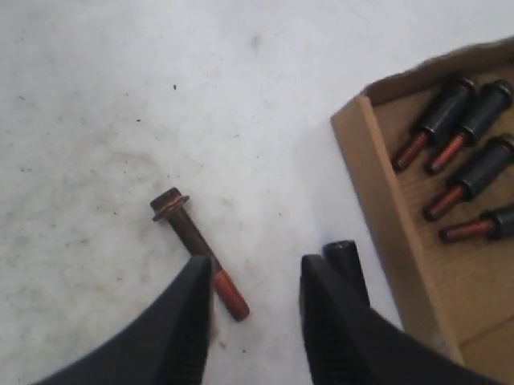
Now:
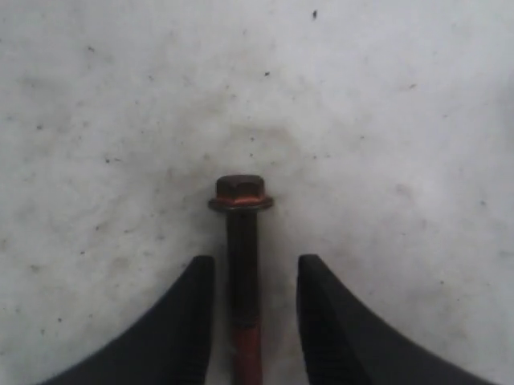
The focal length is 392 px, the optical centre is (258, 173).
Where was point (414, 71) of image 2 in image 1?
[239, 126]
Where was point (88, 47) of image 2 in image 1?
[19, 97]
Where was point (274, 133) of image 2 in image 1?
[142, 159]
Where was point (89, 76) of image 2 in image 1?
[17, 115]
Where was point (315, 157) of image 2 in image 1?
[170, 176]
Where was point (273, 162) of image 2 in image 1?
[140, 178]
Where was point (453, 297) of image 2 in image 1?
[263, 277]
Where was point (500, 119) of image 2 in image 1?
[296, 160]
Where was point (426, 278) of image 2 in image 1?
[244, 263]
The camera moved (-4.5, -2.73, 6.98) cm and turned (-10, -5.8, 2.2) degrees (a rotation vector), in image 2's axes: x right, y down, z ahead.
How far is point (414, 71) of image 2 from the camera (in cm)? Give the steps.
In image 1: (239, 126)
Lens distortion: small
With the camera's turn undone = (239, 126) rotated by (10, 5.8, -2.2) degrees = (276, 54)
Disparity in x = 276 - 414 = -138 px
Pixels from centre = 276 - 258 = 18 px
Depth = (focal length * move right - pixels from centre * move ahead) / disparity = (392 * (-4.5) - 18 * 6.98) / (-138) = (-1764 - 125.64) / (-138) = -1889.64 / (-138) = 13.7 cm
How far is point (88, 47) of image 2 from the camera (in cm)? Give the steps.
In image 1: (19, 97)
Lens distortion: small
With the camera's turn undone = (19, 97) rotated by (10, 5.8, -2.2) degrees = (57, 38)
Disparity in x = 57 - 88 = -31 px
Pixels from centre = 57 - 258 = -201 px
Depth = (focal length * move right - pixels from centre * move ahead) / disparity = (392 * (-4.5) - (-201) * 6.98) / (-31) = (-1764 - (-1402.98)) / (-31) = -361.02 / (-31) = 11.6 cm
